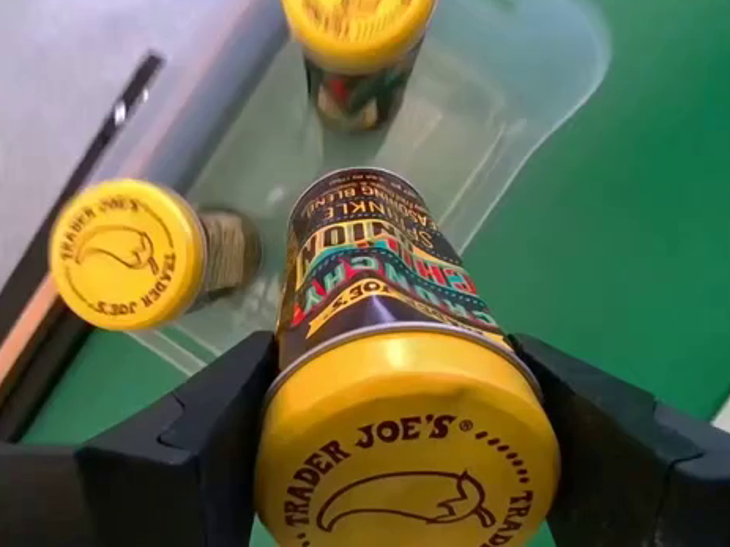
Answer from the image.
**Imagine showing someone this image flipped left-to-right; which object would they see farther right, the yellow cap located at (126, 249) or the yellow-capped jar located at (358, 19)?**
the yellow cap

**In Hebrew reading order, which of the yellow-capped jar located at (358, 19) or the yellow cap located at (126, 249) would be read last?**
the yellow cap

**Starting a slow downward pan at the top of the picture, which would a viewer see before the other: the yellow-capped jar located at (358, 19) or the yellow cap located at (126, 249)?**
the yellow-capped jar

